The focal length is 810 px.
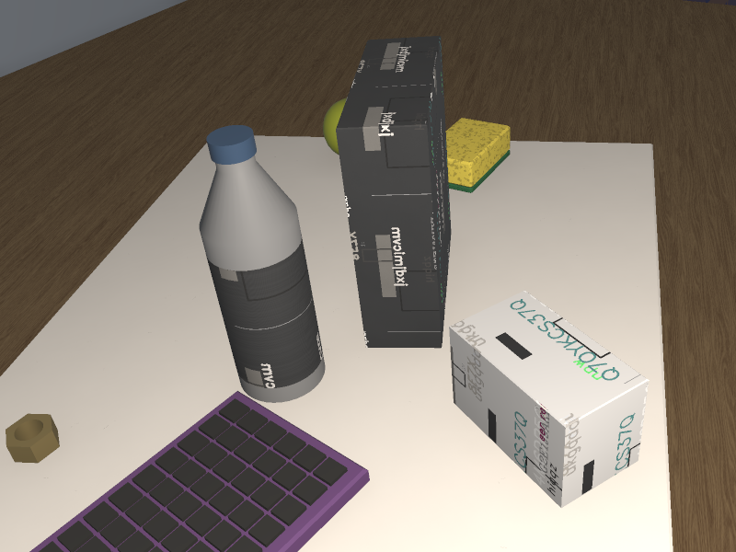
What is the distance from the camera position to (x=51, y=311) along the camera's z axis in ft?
6.543

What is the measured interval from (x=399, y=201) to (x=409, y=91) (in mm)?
80

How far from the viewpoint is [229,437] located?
21.94 inches

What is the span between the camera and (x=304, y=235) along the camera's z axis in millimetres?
793

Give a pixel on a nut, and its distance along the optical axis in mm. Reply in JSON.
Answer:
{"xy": [32, 438], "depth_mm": 577}

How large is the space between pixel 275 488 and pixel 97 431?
165mm

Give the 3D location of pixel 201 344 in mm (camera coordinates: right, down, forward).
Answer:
(-138, 57, 670)

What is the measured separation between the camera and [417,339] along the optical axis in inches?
24.91

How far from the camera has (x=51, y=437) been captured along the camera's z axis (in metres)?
0.583

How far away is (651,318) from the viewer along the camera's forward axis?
638 mm

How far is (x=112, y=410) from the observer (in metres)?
0.616

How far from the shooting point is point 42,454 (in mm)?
581

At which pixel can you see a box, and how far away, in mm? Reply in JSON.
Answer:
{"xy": [398, 190], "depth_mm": 555}

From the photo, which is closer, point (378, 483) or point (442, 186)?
point (378, 483)

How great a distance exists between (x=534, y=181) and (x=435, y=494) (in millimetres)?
411

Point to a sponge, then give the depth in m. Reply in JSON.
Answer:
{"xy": [475, 152], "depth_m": 0.821}

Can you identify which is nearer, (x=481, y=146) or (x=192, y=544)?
(x=192, y=544)

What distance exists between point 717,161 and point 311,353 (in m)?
1.973

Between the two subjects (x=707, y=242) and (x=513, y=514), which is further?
(x=707, y=242)

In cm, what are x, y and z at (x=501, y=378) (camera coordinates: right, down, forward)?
(8.4, 6.4, 50.5)
